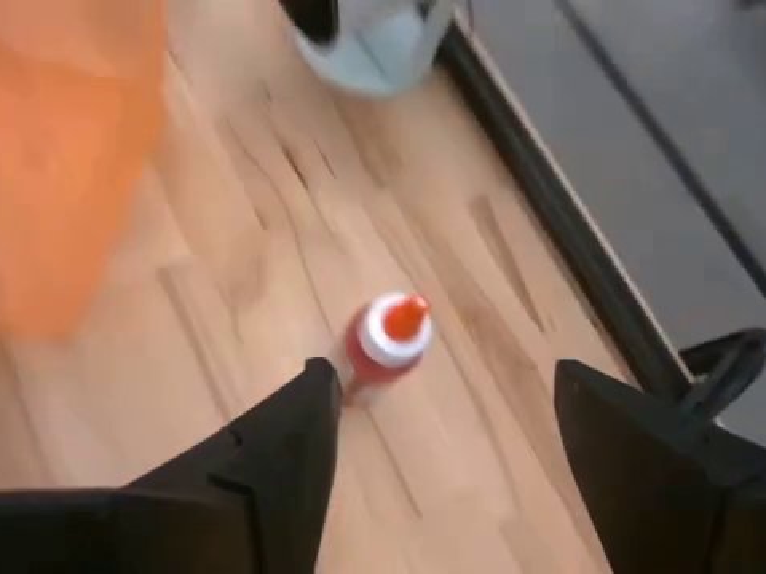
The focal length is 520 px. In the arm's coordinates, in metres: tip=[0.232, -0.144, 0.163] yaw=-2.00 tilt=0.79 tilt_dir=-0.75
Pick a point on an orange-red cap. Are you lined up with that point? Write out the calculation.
Orange-red cap: pixel (406, 316)
Spot straight below the gripper: (315, 447)
Gap right in the image ≈ 0.018 m
Gap up in the image ≈ 0.041 m
Image right, in the arm's axes = (cos(yaw), sin(yaw)) = (cos(-2.00), sin(-2.00)) = (-0.416, -0.909)
Image up, in the arm's axes = (-sin(yaw), cos(yaw)) = (0.909, -0.416)
Move = gap right · image right + gap up · image up = 0.018 · (-0.416, -0.909) + 0.041 · (0.909, -0.416) = (0.030, -0.033) m
Target = tip + move = (0.232, -0.144) + (0.030, -0.033) = (0.262, -0.177) m
Distance to move = √(0.030² + (-0.033)²) = 0.045 m
Lined up (within 0.02 m)? 0.045 ≥ 0.02, so no
